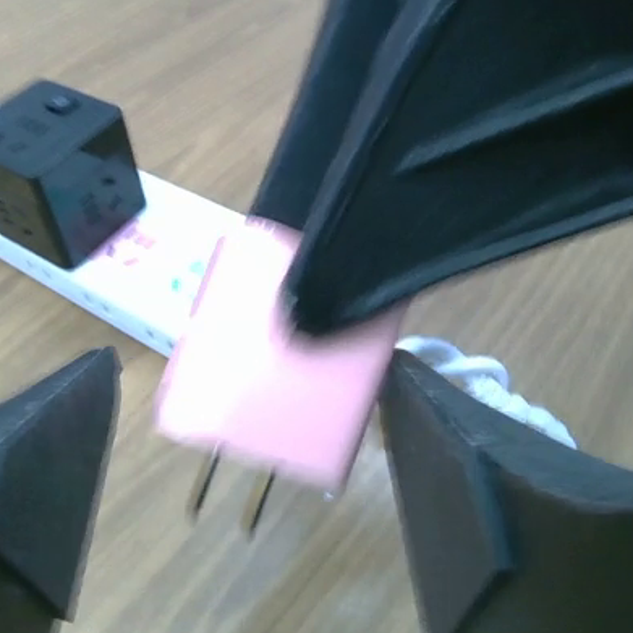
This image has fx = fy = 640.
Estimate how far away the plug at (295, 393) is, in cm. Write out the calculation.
Actual size ≈ 4.0 cm
Edges: (177, 344), (366, 423)
Size in the image = √((366 - 177)² + (423 - 344)²) = 205 px
Depth = focal length · actual size / size in the image = 640 · 4.0 / 205 = 12.5 cm
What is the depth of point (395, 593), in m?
0.233
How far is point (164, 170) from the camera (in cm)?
39.8
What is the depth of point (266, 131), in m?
0.420
